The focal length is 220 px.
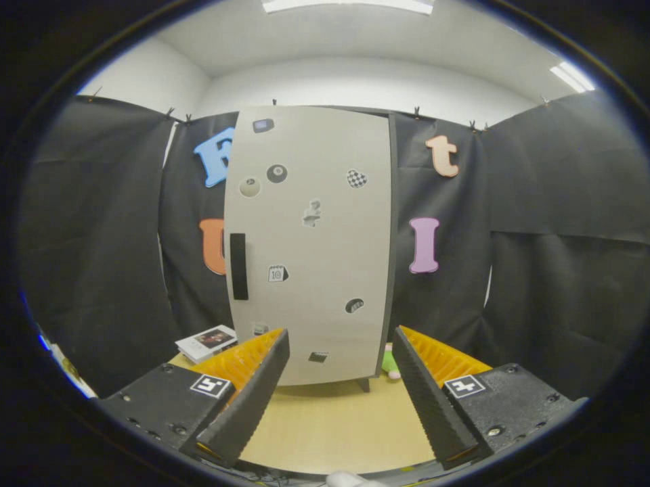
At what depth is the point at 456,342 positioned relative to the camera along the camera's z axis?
40.71 inches

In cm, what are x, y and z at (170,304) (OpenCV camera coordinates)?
(-85.7, 37.2, 96.3)

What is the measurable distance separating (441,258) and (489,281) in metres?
0.388

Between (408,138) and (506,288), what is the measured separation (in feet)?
3.397

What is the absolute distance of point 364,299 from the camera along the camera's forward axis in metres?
0.459

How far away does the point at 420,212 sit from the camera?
0.980 metres

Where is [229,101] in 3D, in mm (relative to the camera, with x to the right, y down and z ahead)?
(-584, -978, 970)

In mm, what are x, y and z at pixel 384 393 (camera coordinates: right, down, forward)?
(181, 542, 523)

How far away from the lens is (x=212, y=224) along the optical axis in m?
0.966

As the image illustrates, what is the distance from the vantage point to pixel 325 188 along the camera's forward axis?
16.51 inches

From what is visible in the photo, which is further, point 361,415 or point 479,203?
point 479,203

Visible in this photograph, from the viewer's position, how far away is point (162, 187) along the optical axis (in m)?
0.913

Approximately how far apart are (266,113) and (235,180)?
17.6 cm

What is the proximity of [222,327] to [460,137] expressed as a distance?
1.609 meters

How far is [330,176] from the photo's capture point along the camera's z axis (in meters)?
0.419

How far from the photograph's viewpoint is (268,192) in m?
0.396

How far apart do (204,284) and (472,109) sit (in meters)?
1.929

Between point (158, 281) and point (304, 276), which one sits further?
point (158, 281)

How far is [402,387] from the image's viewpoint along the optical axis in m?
0.548
